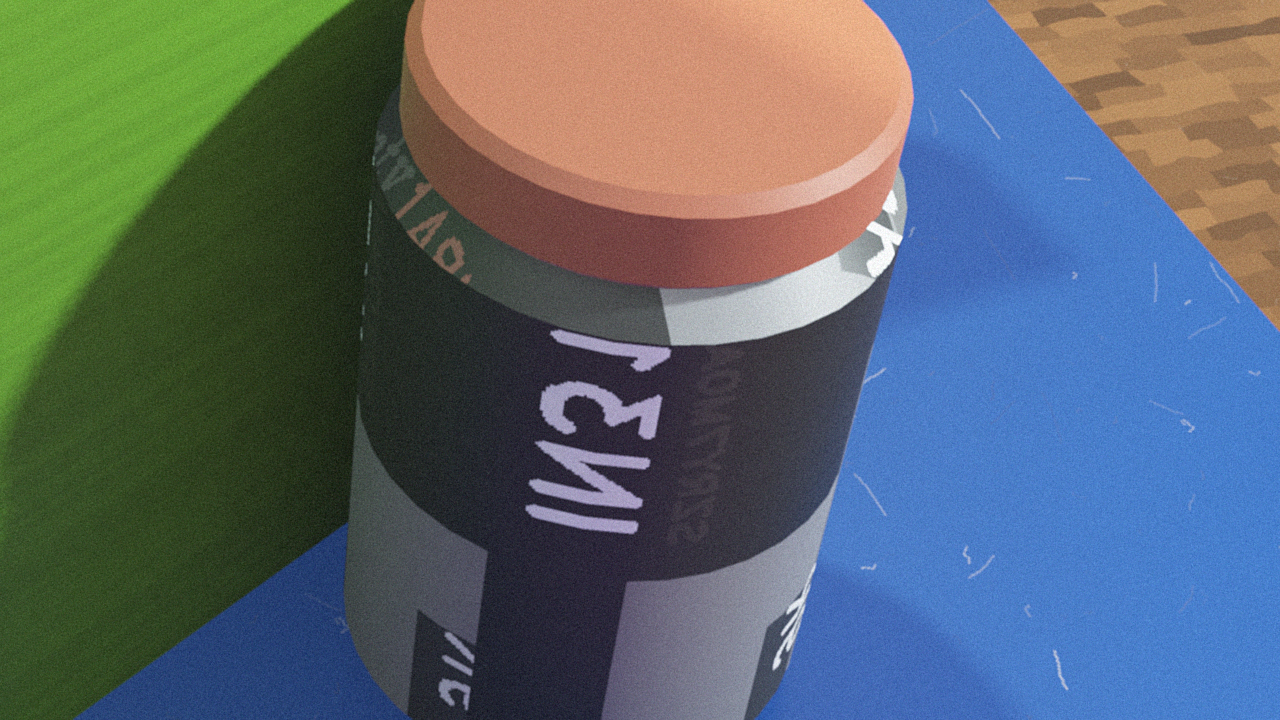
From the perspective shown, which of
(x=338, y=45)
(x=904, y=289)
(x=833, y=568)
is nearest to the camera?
(x=338, y=45)

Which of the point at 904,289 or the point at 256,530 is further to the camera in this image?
the point at 904,289

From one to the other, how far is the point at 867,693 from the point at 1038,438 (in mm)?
73

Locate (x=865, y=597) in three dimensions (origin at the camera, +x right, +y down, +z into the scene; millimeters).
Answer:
(38, 40, 399)

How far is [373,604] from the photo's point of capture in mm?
355

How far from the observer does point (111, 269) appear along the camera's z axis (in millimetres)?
309

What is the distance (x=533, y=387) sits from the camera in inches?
12.01

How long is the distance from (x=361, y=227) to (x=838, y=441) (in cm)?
7.8

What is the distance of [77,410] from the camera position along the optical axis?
31.9 cm

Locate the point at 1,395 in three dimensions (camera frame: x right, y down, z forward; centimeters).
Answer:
(-8.2, 0.5, 30.4)

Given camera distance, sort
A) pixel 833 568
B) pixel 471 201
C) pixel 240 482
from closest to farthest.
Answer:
1. pixel 471 201
2. pixel 240 482
3. pixel 833 568

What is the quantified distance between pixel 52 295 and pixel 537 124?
0.216ft

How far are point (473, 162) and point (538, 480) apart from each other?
1.83 inches

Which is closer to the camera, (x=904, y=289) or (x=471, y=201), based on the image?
(x=471, y=201)

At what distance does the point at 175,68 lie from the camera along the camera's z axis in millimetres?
298

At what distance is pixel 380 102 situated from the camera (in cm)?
33.9

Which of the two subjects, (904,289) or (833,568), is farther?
(904,289)

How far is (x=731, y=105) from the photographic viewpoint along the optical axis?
302 mm

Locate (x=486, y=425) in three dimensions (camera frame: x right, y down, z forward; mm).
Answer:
(-20, 9, 313)

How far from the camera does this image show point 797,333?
30.4 centimetres

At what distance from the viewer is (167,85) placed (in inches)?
11.76

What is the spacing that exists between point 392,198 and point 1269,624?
0.597 ft

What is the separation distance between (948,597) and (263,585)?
0.374 ft
